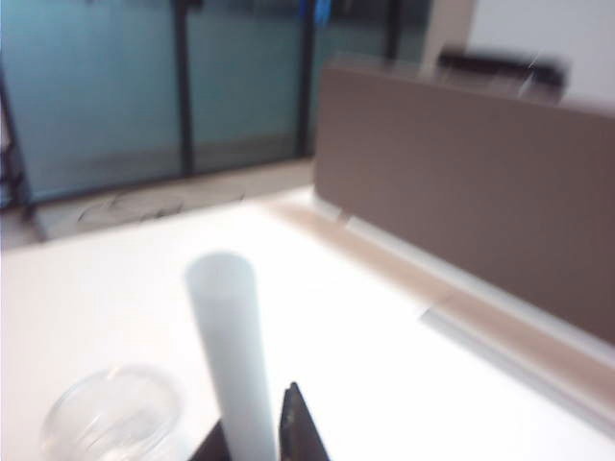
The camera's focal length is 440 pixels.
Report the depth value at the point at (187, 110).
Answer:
2.88 m
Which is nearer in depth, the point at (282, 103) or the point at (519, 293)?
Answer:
the point at (519, 293)
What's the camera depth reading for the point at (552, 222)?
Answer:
0.62 m
